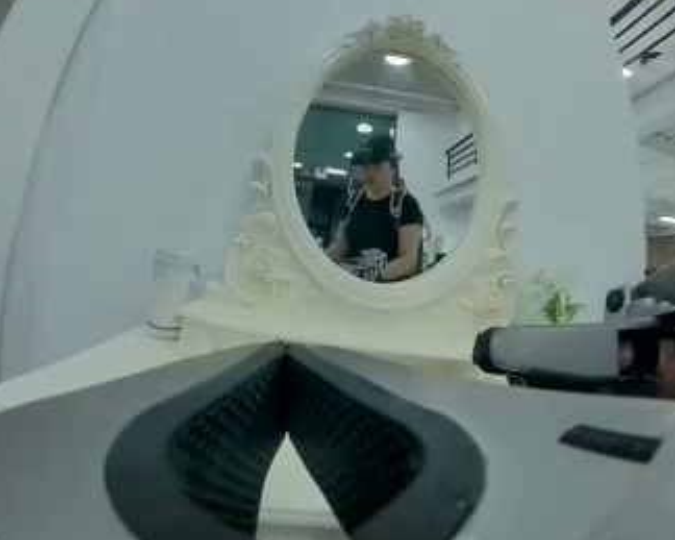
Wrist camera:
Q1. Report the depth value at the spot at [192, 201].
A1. Somewhere near 68.4 cm.

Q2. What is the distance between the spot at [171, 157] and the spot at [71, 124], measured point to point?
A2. The distance is about 35.4 cm.

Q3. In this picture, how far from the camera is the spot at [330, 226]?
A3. Estimated at 71.2 cm.

